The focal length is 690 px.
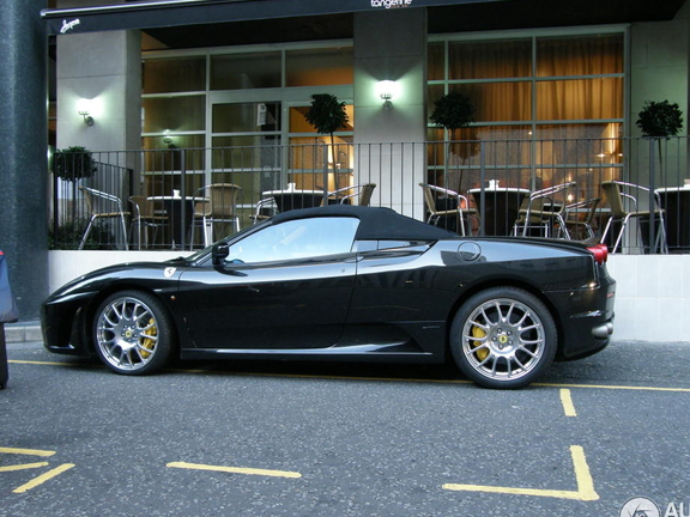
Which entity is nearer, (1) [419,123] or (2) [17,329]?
(2) [17,329]

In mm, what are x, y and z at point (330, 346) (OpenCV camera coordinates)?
(-113, 664, 5168)

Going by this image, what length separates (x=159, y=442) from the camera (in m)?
3.76

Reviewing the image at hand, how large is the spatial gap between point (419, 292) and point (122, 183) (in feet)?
23.4

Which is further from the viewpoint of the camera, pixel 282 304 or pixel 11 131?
pixel 11 131

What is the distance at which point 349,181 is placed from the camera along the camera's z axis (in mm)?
12156

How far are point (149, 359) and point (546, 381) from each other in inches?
124

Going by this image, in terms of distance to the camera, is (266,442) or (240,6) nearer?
(266,442)

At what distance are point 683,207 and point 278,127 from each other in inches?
328

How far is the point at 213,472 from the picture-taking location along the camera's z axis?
3.29m

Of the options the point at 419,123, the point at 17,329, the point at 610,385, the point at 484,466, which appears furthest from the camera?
the point at 419,123

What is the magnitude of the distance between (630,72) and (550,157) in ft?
7.10

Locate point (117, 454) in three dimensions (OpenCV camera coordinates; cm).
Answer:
(-118, 102, 356)

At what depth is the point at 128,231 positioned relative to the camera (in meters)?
10.6

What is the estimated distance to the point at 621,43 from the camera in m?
13.0

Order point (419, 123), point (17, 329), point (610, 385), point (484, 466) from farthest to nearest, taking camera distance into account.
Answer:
point (419, 123)
point (17, 329)
point (610, 385)
point (484, 466)

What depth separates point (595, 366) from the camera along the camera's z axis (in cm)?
597

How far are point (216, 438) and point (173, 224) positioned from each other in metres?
6.13

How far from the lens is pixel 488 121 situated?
1345cm

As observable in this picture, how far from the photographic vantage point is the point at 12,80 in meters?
7.86

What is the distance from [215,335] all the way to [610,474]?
10.4ft

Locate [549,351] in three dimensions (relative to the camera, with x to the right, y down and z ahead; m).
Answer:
(1.44, 0.65, 4.83)

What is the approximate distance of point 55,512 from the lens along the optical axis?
9.26ft
